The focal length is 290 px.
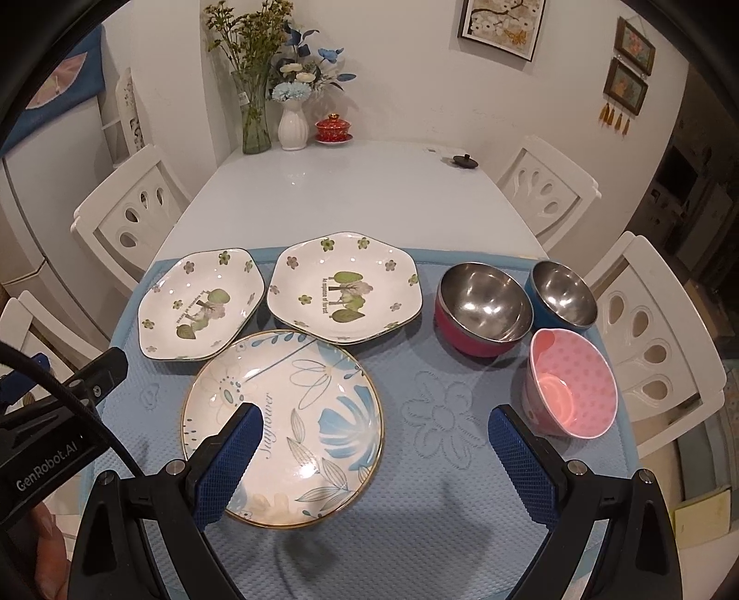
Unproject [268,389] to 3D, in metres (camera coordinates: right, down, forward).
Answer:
(-0.108, 0.065, 0.277)

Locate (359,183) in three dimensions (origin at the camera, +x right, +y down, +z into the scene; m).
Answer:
(-0.028, -0.315, 0.568)

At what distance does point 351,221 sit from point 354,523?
449 mm

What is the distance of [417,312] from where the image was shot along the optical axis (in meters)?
0.309

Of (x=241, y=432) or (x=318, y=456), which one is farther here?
(x=318, y=456)

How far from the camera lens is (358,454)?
0.241 meters

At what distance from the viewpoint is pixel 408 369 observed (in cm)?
30.8

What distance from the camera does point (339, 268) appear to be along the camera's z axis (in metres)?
0.385

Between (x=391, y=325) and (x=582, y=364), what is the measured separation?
9.66 inches

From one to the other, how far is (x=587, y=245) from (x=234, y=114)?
101.6 centimetres

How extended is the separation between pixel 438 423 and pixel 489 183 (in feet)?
2.202

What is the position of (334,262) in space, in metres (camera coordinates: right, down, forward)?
(-0.053, -0.090, 0.388)

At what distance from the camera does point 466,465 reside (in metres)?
0.248

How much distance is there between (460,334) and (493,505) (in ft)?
0.595

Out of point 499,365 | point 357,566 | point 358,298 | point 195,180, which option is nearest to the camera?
point 357,566

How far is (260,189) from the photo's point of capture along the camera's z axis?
0.542 meters

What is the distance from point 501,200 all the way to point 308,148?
55.8 cm

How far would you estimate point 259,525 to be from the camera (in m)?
0.178

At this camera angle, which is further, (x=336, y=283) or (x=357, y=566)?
(x=336, y=283)

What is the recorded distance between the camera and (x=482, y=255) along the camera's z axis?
1.414 ft

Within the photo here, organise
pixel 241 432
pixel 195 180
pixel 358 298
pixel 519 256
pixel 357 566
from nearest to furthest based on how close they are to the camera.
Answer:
1. pixel 241 432
2. pixel 357 566
3. pixel 358 298
4. pixel 519 256
5. pixel 195 180

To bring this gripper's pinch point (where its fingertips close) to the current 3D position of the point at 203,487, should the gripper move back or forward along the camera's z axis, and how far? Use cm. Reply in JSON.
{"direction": "back", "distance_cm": 6.9}

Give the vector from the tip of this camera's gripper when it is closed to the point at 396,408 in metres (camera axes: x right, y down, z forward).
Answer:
(0.024, 0.046, 0.152)

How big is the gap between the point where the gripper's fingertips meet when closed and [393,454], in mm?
152

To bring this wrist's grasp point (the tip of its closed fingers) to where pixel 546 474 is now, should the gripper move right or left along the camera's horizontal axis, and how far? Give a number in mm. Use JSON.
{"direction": "right", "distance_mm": 50}

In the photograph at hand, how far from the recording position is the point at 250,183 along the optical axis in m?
0.559

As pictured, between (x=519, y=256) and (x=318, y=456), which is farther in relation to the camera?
(x=519, y=256)
